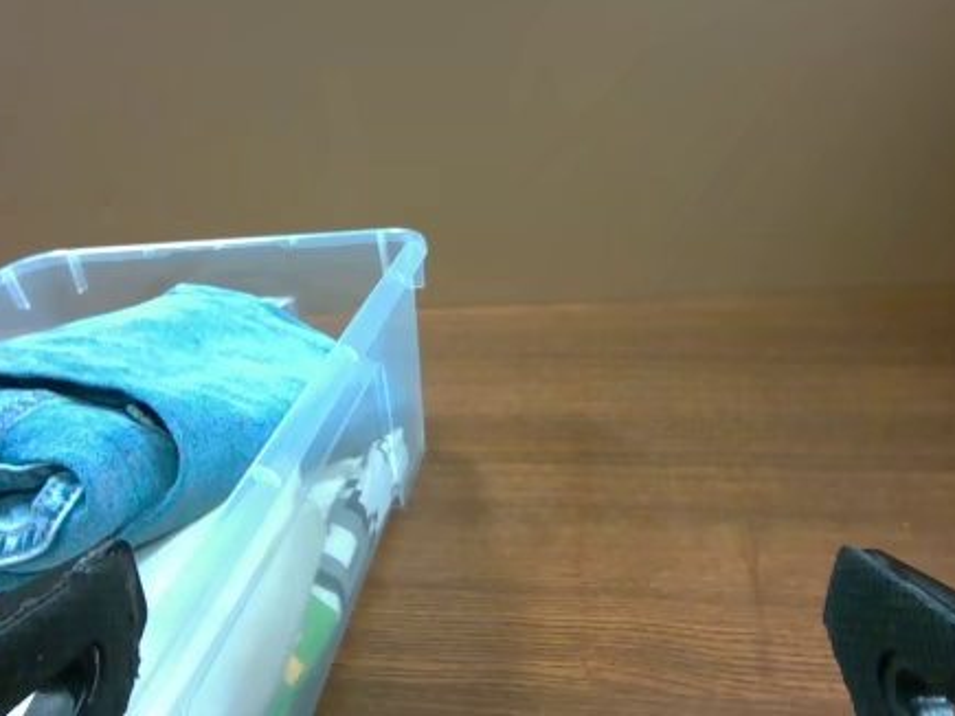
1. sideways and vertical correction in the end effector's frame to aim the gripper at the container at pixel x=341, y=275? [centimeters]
Left: 10cm, down: 9cm
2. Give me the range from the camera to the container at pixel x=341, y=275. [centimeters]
43cm
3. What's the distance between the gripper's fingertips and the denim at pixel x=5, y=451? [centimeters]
20cm
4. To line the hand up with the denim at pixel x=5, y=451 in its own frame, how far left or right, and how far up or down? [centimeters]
Left: 15cm, down: 6cm
